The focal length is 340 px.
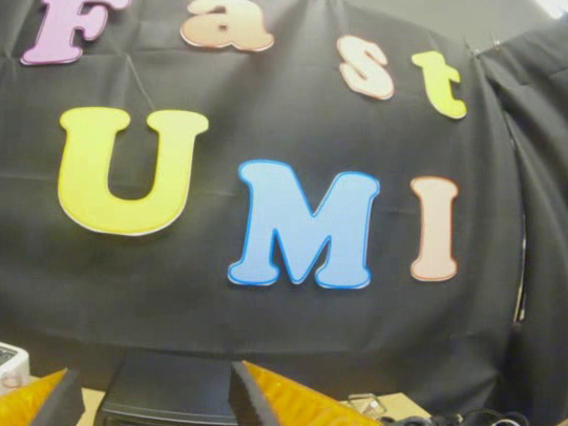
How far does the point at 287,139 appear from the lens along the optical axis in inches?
31.33

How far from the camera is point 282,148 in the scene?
79.0cm

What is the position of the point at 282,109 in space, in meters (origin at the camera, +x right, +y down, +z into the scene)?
(0.013, -0.284, 0.801)

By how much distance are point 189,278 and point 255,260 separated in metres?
0.152

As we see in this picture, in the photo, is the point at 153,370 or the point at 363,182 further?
the point at 363,182

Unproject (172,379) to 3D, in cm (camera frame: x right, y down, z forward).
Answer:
(-15.8, 31.4, 47.2)

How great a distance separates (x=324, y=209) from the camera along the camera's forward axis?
79.7 cm

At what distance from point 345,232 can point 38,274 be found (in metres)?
0.726

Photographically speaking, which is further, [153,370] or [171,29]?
[171,29]

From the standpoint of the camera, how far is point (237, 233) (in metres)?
0.732

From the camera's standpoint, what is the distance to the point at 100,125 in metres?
0.663

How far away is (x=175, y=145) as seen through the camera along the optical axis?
0.707 m

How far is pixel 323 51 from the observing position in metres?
0.861

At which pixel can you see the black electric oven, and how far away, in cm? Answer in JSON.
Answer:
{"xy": [170, 420], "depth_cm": 35.1}

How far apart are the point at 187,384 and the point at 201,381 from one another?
0.094 feet

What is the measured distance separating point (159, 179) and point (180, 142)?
11.1 cm

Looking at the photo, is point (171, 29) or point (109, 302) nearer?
point (109, 302)

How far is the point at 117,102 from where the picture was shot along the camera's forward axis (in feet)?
2.258
